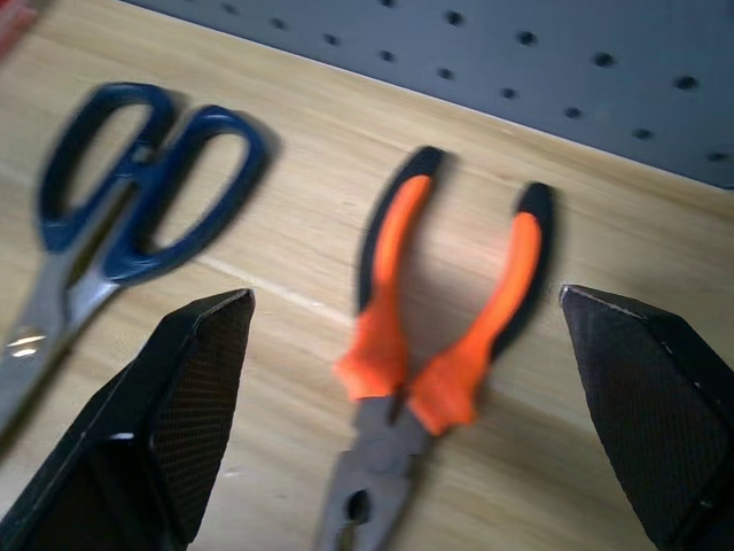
From the camera, how far is the spot at (523, 95) in meters?

Roughly 0.167 meters.

Please report the distance between the lens and the orange-and-black pliers seen at (454, 375). Measure in meters.

About 0.135 meters from the camera.

What's the z-distance of the spot at (227, 102) from the camera in meters?

Roughly 0.192 meters from the viewpoint.

Depth of the spot at (157, 70) from the viewer in meters?

0.200 meters, roughly.

the camera and the spot at (142, 268) less than 0.2 meters apart?

yes

How far does the camera sit from the spot at (215, 220) in meters?

It's roughly 0.166 meters from the lens.

i need the depth for the spot at (184, 47)
Measure in meters.

That's 0.204 meters.

